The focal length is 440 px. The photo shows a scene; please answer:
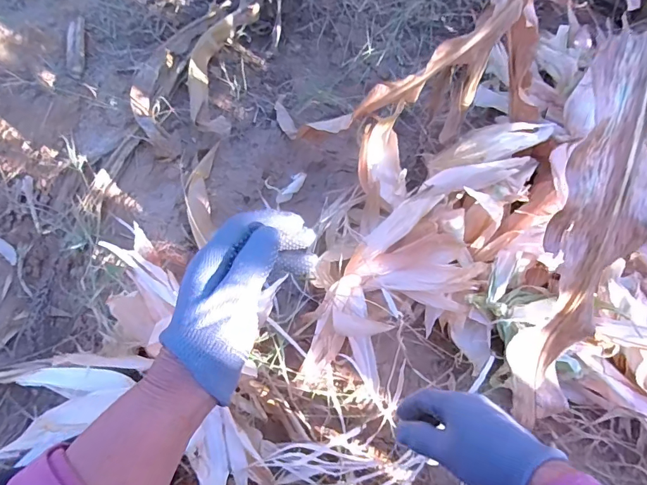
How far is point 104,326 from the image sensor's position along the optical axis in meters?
0.69

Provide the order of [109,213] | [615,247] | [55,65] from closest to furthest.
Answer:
[615,247] → [109,213] → [55,65]

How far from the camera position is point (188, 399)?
268mm

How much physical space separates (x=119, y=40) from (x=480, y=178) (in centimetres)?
92.4

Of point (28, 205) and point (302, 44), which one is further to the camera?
point (302, 44)

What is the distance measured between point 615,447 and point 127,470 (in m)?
0.73

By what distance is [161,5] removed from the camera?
1.10 metres

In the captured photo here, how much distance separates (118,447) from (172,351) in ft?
0.20

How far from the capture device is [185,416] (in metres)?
0.27

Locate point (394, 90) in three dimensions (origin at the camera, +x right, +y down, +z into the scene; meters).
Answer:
(0.101, -0.215, 0.617)

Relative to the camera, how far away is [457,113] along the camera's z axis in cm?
66.8

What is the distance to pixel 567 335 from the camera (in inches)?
18.30

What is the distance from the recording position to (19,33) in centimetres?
109.4

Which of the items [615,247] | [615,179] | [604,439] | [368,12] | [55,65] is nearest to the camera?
[615,179]

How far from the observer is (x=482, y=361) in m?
0.70

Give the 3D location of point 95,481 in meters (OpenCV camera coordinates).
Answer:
(-0.131, 0.137, 0.250)

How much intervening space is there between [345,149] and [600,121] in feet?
2.25

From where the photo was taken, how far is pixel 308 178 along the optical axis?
2.953 feet

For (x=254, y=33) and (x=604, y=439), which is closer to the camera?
(x=604, y=439)

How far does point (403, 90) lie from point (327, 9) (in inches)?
21.86

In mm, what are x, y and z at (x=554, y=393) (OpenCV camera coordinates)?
(269, 176, 509)

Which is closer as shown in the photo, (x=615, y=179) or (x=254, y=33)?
(x=615, y=179)

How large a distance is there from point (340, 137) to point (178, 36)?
44.5 cm
